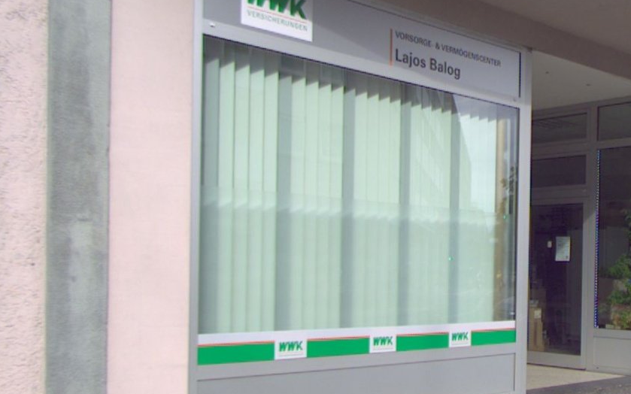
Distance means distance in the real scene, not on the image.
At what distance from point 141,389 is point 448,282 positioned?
9.16ft

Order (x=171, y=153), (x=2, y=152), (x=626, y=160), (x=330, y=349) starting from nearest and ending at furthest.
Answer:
1. (x=2, y=152)
2. (x=171, y=153)
3. (x=330, y=349)
4. (x=626, y=160)

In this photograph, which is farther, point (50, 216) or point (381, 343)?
point (381, 343)

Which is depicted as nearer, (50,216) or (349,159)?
(50,216)

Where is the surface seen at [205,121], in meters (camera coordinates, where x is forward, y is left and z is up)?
(5.48, 0.73, 0.49)

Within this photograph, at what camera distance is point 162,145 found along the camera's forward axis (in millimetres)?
5178

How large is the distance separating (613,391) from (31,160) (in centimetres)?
583

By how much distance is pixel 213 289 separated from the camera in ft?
17.6

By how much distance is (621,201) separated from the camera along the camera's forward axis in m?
10.6

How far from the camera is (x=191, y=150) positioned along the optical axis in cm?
527

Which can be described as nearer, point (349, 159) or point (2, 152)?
point (2, 152)

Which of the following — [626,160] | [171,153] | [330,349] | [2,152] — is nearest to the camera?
[2,152]

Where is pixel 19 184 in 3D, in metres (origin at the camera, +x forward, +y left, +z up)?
(4.78, 1.68, 0.05)

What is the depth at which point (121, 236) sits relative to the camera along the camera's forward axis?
4987mm

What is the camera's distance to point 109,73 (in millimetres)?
4987

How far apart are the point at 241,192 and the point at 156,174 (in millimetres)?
655

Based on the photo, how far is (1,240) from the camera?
4.69m

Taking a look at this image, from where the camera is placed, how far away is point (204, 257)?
206 inches

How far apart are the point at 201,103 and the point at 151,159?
0.51 meters

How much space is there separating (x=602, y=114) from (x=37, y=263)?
22.1ft

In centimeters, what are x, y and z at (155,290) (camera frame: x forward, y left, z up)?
(507, 101, -59)

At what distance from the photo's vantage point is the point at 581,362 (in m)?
8.76

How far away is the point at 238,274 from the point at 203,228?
0.47m
